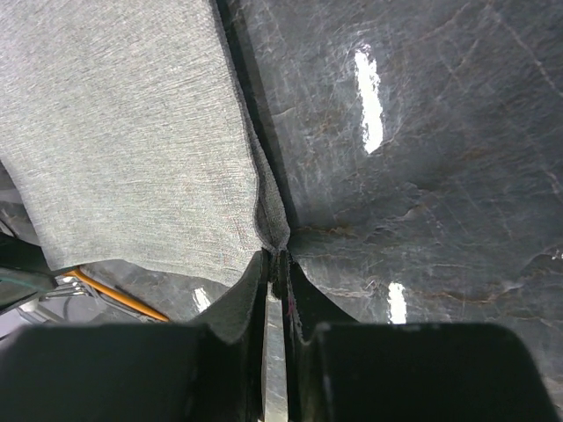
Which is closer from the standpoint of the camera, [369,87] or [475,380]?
[475,380]

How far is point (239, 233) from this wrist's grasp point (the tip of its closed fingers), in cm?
2.5

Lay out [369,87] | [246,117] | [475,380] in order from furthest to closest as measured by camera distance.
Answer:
[246,117]
[369,87]
[475,380]

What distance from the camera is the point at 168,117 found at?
156 mm

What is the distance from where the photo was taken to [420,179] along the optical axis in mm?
108

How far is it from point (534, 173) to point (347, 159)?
0.054 meters

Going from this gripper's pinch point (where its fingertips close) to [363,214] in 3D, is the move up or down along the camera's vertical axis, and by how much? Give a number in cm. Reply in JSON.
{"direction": "up", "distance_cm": 2.0}

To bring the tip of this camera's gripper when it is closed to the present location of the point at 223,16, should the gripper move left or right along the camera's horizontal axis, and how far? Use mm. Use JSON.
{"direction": "left", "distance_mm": 18}

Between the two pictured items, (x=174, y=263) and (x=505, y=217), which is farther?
(x=174, y=263)

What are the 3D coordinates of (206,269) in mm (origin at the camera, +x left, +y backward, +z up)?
(42, -196, -33)

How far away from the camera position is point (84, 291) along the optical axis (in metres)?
0.357

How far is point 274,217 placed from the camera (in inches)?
5.81

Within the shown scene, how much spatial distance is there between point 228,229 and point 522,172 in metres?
0.120

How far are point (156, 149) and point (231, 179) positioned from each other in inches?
1.91

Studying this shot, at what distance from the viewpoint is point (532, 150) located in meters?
0.088

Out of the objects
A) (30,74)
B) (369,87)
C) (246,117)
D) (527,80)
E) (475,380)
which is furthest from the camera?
(30,74)

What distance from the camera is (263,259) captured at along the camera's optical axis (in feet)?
0.435

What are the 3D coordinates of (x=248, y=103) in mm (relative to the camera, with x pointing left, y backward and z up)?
(12, -132, 42)

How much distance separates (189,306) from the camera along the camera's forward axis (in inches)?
9.61

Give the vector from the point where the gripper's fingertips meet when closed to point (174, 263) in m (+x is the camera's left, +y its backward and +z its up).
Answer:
(0.063, -0.062, -0.011)

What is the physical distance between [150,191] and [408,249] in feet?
0.454

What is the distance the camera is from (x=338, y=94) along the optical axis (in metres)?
0.110

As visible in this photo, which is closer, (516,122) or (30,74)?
(516,122)

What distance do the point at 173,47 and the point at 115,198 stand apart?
11.5cm

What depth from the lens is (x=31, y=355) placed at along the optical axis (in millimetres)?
33

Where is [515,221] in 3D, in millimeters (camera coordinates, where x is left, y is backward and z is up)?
(-68, -98, -3)

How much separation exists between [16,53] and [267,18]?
18.1 centimetres
